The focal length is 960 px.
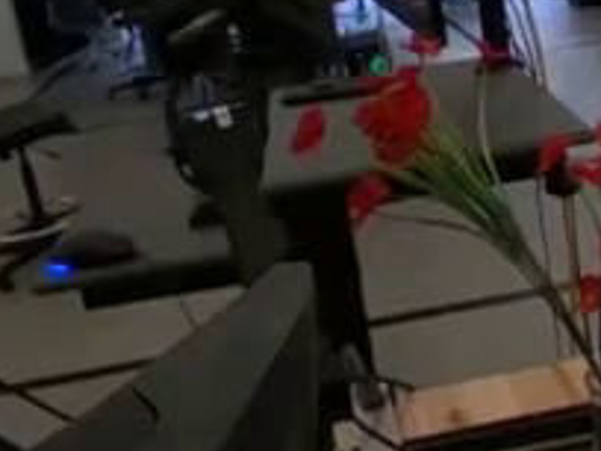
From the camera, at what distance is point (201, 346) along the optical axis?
8.4cm

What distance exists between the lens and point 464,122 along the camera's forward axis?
138.5 cm

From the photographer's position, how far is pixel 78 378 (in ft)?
9.838

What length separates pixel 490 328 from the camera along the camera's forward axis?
9.584ft

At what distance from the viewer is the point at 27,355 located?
127.41 inches

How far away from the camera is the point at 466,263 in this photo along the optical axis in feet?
11.111

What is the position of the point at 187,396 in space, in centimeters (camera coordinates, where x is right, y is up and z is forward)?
(-0.8, -1.3, 7.4)

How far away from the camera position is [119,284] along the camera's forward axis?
129.4 centimetres

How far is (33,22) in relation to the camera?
6.130 m

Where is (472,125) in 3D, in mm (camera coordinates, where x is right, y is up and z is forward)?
(252, 146, 1362)

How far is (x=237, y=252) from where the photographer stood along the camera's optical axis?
86.2 cm
